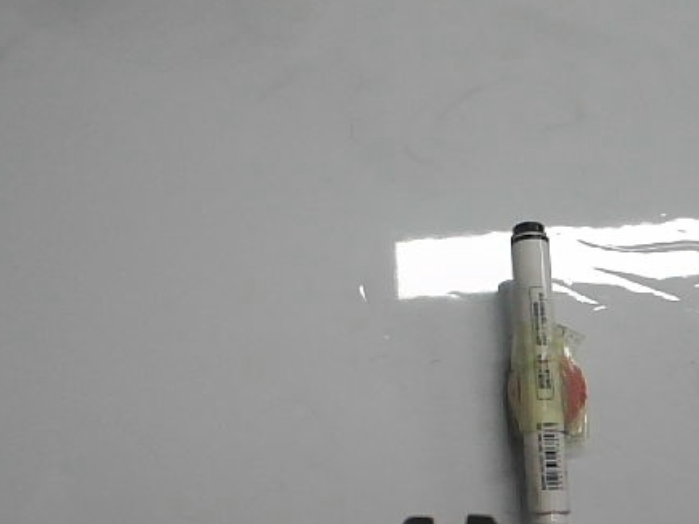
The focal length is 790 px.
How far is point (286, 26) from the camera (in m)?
0.361
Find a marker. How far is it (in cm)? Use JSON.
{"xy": [537, 396], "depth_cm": 28.5}
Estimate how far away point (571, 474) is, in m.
0.302
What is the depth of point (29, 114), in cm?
33.3
